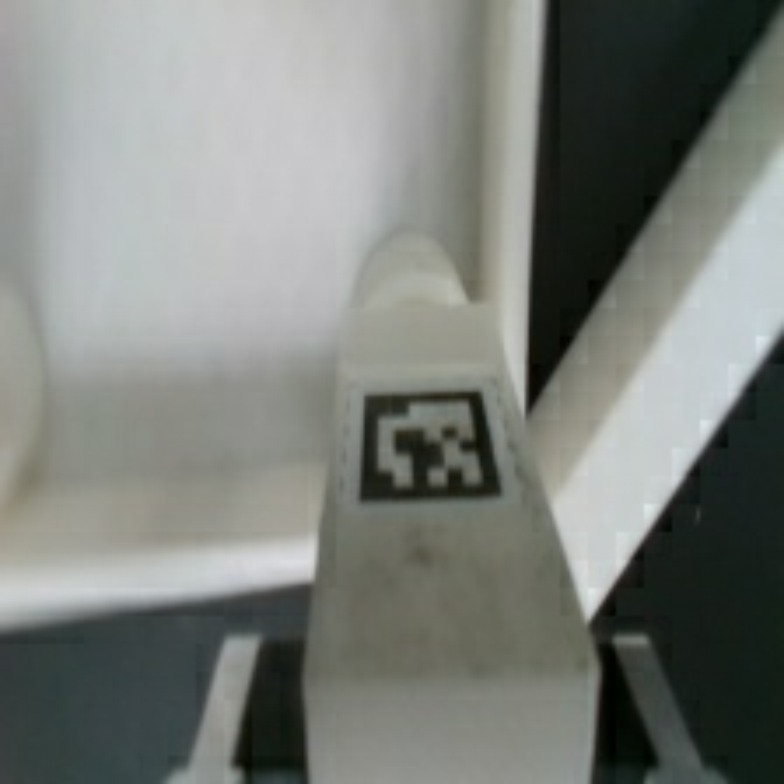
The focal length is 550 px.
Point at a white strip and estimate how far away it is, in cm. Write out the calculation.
Position in the image: (516, 43)
Edges: (483, 202), (532, 204)
Size in the image = sqrt((532 - 483)^2 + (204 - 202)^2) = 49 px
Physical size ≈ 1.3 cm
Depth = focal length * physical size / size in the image = 550 * 1.3 / 49 = 14.6 cm
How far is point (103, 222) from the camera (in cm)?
14.3
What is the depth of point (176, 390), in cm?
15.2
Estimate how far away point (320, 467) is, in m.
0.16
